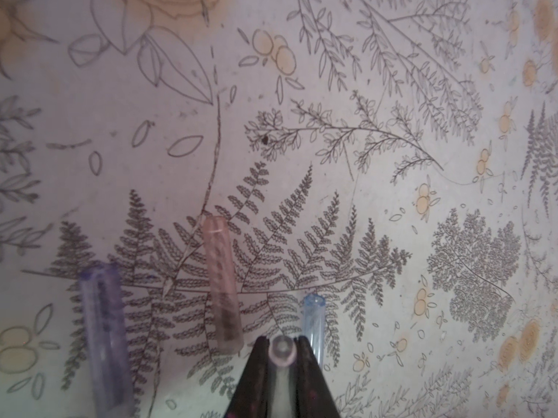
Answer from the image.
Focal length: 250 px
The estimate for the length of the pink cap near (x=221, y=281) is 0.053m.
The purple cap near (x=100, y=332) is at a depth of 0.077m.
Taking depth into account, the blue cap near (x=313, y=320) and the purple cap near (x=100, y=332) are 0.079m apart.
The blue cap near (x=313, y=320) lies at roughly 0.112m from the camera.
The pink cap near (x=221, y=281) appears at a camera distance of 0.093m.
